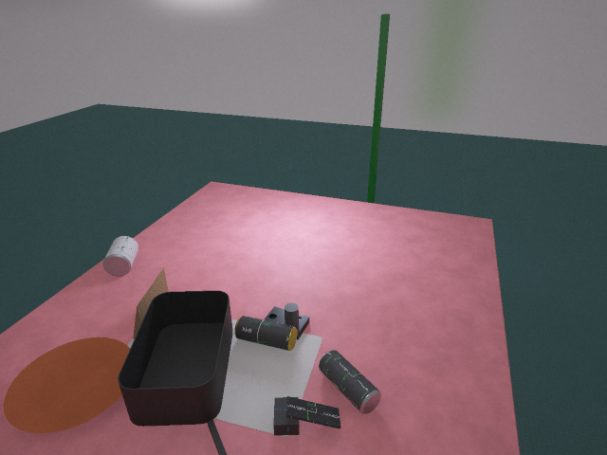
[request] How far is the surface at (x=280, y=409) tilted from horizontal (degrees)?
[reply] 0 degrees
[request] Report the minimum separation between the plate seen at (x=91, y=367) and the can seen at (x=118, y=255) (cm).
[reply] 27.0cm
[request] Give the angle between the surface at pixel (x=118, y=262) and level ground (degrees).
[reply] 89 degrees
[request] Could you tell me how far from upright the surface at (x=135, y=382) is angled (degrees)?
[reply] 1 degree
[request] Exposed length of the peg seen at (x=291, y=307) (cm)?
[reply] 5.1cm
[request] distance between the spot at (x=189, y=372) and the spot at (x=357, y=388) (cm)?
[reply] 35.3cm
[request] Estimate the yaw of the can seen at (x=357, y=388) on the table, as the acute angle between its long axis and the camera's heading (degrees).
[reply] 36 degrees
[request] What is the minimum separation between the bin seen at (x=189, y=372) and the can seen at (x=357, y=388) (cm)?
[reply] 19.2cm
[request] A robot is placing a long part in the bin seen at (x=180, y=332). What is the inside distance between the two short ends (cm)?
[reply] 27.0cm
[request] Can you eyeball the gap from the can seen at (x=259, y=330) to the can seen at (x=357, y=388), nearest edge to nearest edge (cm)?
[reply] 7.8cm
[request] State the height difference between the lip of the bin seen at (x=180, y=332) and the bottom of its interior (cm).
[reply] 9.6cm
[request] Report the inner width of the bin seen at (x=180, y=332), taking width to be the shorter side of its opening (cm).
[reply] 16.9cm
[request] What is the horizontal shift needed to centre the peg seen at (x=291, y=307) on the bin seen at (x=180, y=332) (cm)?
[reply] 24.9cm
